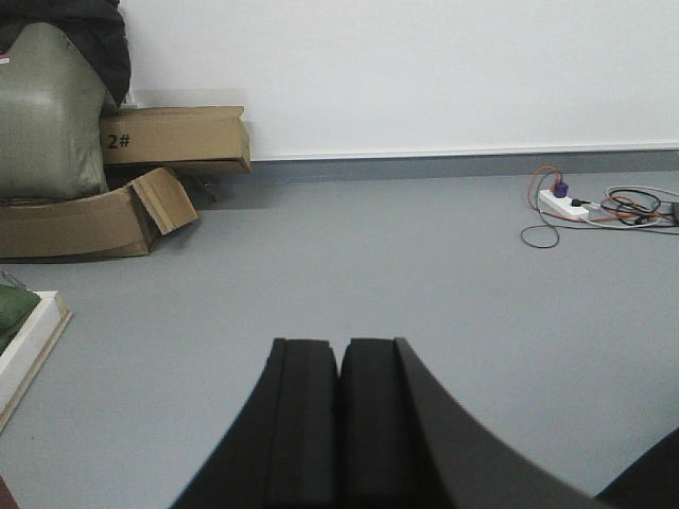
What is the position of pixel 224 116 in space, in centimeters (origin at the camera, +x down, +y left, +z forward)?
(-43.8, 41.2, 191.5)

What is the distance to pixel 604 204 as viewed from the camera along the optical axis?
2060 millimetres

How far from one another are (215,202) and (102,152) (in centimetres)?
46.1

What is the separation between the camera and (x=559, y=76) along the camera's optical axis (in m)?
2.075

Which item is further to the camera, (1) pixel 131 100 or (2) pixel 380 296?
(1) pixel 131 100

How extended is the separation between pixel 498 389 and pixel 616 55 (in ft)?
4.816

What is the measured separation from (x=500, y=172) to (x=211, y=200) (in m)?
1.233

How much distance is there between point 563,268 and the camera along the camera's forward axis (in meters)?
1.713

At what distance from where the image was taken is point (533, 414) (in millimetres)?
1225

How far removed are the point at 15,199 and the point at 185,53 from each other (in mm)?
788

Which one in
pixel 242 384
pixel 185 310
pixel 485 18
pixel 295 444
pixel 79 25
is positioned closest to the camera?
pixel 295 444

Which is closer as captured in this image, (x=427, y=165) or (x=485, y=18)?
(x=485, y=18)

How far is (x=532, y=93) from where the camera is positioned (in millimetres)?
2112

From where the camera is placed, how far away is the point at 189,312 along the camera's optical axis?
5.124ft

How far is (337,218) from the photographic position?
201.1cm

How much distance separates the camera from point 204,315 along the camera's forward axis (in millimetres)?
1546

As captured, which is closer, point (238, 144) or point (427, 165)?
point (238, 144)

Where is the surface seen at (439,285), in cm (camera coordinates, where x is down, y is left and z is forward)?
(15.4, -31.7, 164.6)

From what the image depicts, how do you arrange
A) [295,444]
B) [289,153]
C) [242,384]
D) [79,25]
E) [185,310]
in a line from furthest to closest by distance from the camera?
[289,153], [79,25], [185,310], [242,384], [295,444]

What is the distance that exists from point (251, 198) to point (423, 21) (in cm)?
94.7

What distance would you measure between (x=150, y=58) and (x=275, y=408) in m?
2.131

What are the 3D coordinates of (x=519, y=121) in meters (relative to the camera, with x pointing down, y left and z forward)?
(-0.475, -0.743, 2.176)

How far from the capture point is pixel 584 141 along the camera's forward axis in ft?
7.346
